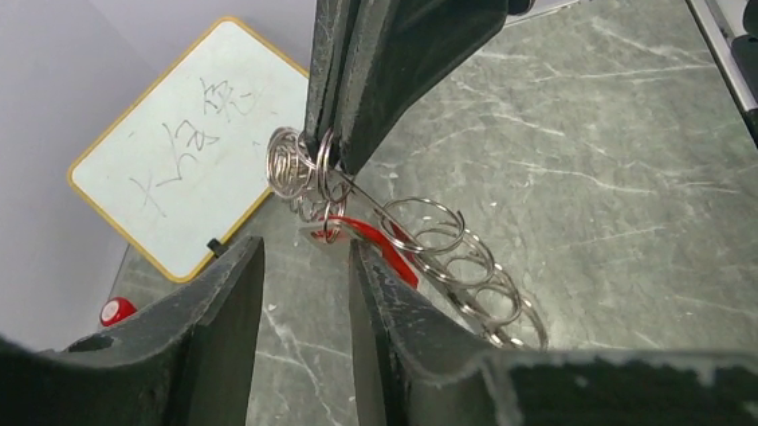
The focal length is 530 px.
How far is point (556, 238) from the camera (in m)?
0.455
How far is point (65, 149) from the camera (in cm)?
69.3
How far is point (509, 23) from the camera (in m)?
0.641
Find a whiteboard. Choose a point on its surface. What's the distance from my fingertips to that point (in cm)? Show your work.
Where the fingertips would meet: at (331, 256), depth ≈ 14.9 cm
Whiteboard: at (175, 172), depth ≈ 63.9 cm
Ahead = object depth - fingertip depth = 63.9 - 14.9 = 49.0 cm
Right of the fingertips ≈ -18.6 cm
Down from the fingertips ≈ -4.0 cm
Straight-line distance = √(ahead² + right² + down²) = √(49.0² + (-18.6)² + (-4.0)²) = 52.6 cm
